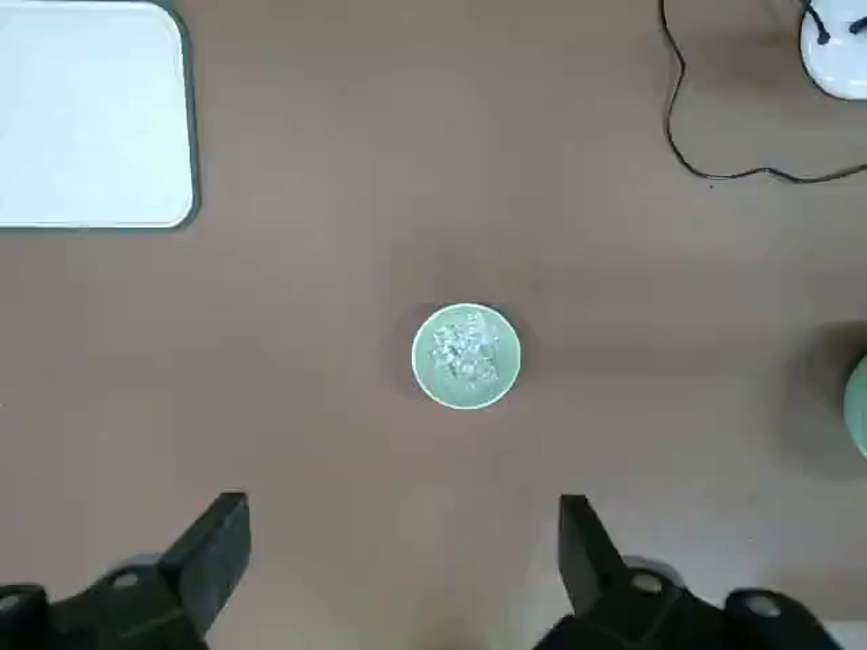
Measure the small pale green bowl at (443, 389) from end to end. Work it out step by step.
Physical size ≈ 12.2 cm
Endpoints: (412, 356), (520, 356)
Size in pixels = 520 - 412 = 108 px
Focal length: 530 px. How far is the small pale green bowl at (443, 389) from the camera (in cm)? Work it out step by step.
Depth = focal length × physical size / size in pixels = 530 × 12.2 / 108 = 59.9 cm
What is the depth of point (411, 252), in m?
0.61
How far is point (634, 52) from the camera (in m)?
0.57
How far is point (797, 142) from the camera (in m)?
0.58
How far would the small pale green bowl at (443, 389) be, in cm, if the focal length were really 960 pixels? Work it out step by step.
Depth = focal length × physical size / size in pixels = 960 × 12.2 / 108 = 108.4 cm
